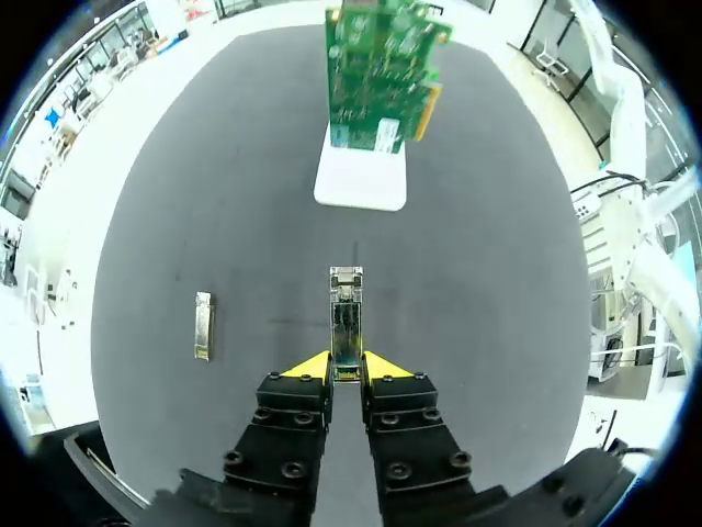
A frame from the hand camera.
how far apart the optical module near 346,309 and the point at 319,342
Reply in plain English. In the real scene, the optical module near 346,309 and the point at 319,342 are separated by 6.8 cm, point to point.
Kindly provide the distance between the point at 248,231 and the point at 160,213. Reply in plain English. The vector from the point at 248,231 to the point at 160,213 has a length of 12.8 cm.
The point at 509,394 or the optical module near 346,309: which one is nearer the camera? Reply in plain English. Of the point at 509,394 and the optical module near 346,309, the lower depth value goes to the optical module near 346,309.
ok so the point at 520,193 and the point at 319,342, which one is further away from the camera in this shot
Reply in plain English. When the point at 520,193 and the point at 319,342 are compared by camera distance, the farther is the point at 520,193.
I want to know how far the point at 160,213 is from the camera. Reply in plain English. From the lens, the point at 160,213 is about 18.9 cm away.
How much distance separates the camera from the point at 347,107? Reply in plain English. In this image, the depth of the point at 347,107 is roughly 12.7 cm.
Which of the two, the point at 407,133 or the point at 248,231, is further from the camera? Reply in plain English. Seen from the camera, of the point at 407,133 and the point at 248,231 the further one is the point at 248,231.
